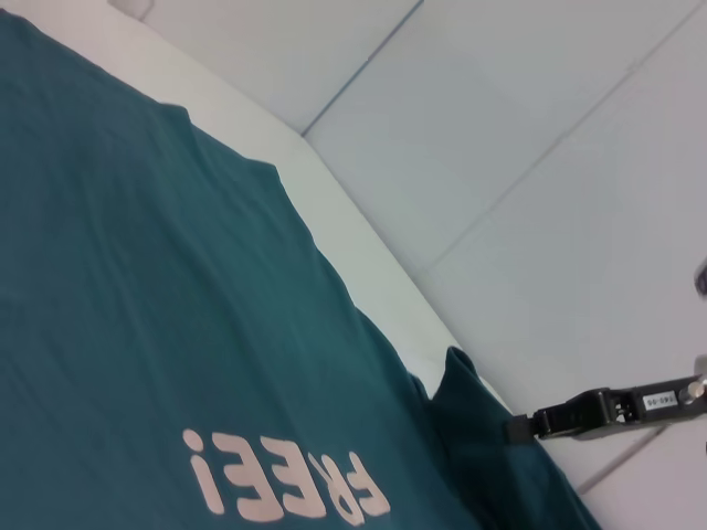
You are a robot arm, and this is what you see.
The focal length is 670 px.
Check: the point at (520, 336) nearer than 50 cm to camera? no
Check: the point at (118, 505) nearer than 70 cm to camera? yes
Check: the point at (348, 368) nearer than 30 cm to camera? no
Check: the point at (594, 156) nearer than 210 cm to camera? yes
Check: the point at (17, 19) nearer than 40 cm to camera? no
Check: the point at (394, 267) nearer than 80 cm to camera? no
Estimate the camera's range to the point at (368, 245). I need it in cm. 101.8
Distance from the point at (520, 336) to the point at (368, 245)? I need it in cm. 25.8
